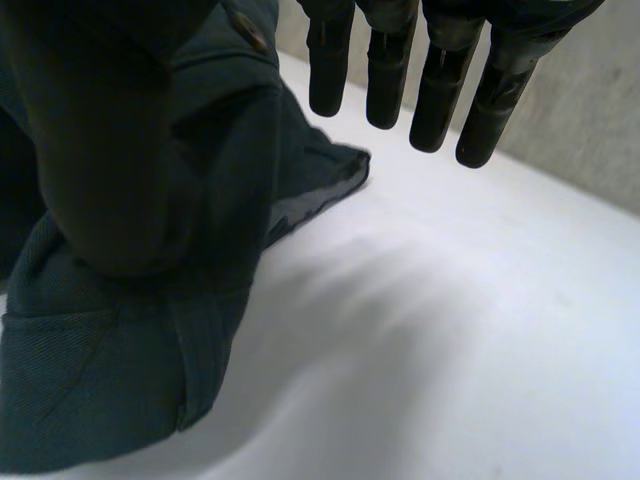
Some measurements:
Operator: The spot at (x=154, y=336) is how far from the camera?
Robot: Close to 5 in.
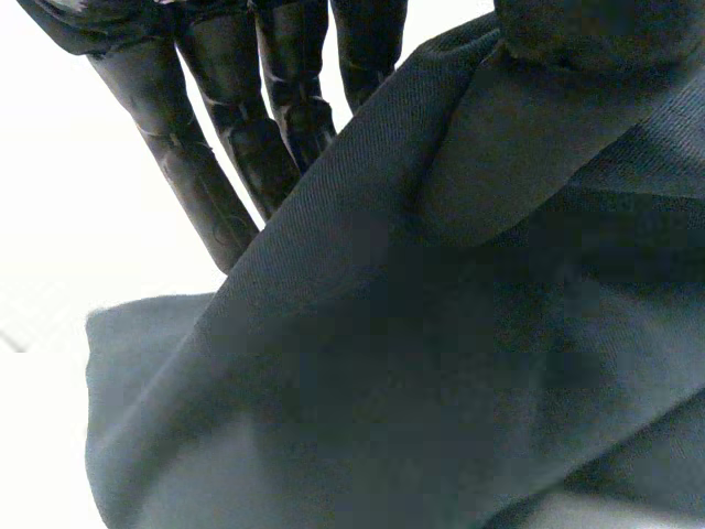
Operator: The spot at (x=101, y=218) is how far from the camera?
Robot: Close to 23 in.
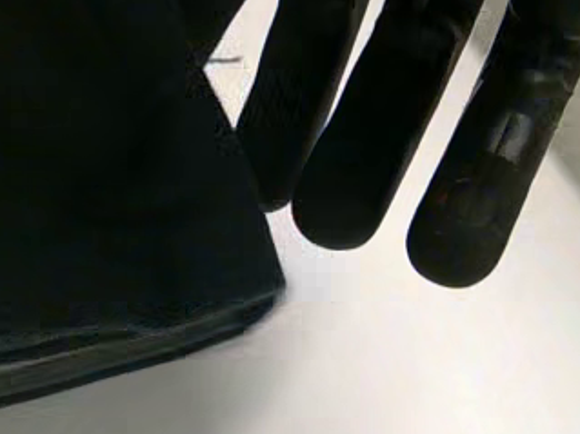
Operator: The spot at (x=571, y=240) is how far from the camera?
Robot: Close to 22 in.
